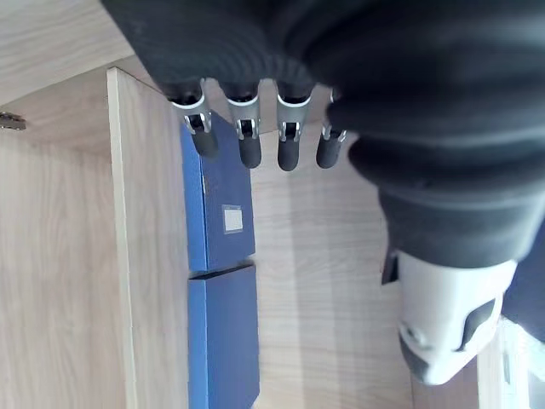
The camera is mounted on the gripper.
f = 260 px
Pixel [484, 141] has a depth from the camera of 42 mm.
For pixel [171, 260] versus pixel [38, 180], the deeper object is pixel [38, 180].
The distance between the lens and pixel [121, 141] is 321 mm.
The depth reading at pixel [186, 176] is 426 mm.
